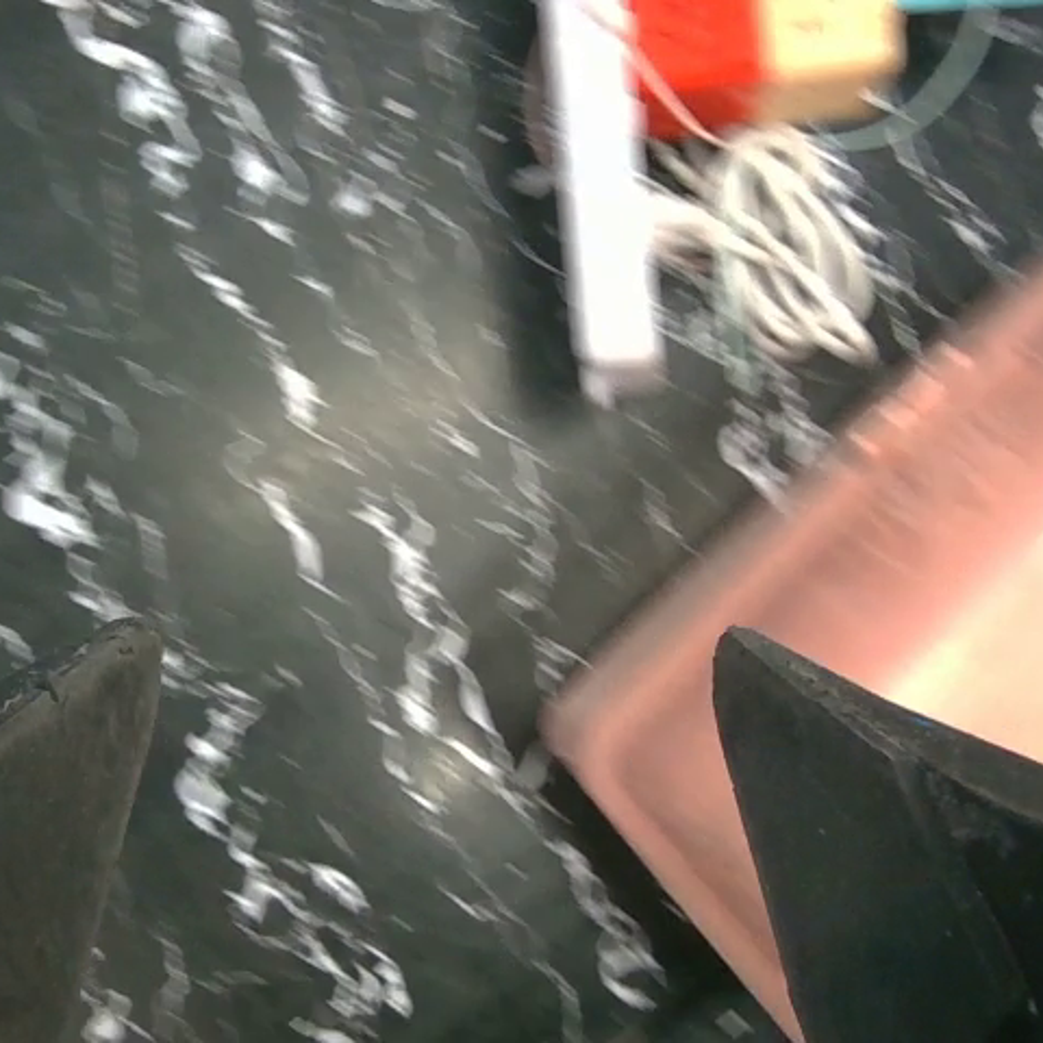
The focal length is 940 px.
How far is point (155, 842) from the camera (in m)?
0.425
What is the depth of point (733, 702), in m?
0.141
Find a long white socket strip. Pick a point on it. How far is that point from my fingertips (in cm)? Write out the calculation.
Where the fingertips would meet: at (430, 642), depth ~ 14.9 cm
Long white socket strip: at (607, 216), depth ~ 40.6 cm
Ahead = object depth - fingertip depth = 40.6 - 14.9 = 25.7 cm
Right of the fingertips ~ 7.2 cm
Down from the fingertips ~ -15.4 cm
Distance = sqrt(ahead**2 + right**2 + down**2) = sqrt(25.7**2 + 7.2**2 + (-15.4)**2) = 30.8 cm
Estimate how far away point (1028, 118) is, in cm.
55.3
